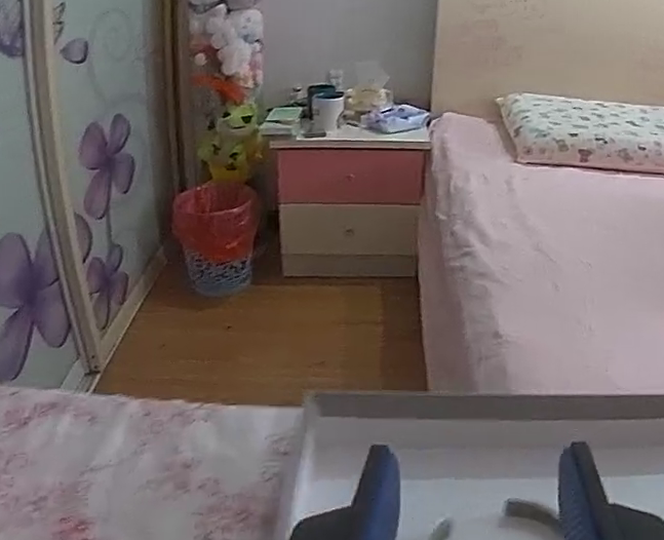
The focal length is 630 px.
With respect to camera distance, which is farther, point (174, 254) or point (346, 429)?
point (174, 254)

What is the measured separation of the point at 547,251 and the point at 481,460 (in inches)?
38.25

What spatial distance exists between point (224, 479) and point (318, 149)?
1598mm

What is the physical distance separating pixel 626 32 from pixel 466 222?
3.551 ft

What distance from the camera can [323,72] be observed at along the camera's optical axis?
81.53 inches

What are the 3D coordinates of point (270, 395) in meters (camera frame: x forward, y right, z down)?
(1.517, -0.156, 0.301)

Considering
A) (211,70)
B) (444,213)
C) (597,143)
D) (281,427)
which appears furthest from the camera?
(211,70)

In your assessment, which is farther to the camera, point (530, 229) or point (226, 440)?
point (530, 229)

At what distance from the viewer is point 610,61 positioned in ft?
6.13

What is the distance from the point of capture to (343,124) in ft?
6.23

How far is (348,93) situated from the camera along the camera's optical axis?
197.4cm

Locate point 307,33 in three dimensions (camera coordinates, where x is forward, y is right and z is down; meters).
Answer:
(2.019, -0.109, -0.787)

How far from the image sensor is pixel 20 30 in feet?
3.85

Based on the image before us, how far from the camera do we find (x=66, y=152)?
1417mm

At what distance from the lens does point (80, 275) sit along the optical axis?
149.4 cm

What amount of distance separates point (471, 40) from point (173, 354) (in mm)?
1306

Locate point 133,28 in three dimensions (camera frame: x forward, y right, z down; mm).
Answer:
(1731, -620, -711)

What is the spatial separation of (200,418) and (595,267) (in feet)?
3.21

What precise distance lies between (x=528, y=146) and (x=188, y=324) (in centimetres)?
107.3

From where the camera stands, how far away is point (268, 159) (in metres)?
2.02

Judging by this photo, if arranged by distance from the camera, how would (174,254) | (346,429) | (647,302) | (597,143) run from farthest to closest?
(174,254)
(597,143)
(647,302)
(346,429)

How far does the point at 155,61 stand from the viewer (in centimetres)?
193.2

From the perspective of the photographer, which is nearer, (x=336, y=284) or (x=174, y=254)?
(x=336, y=284)
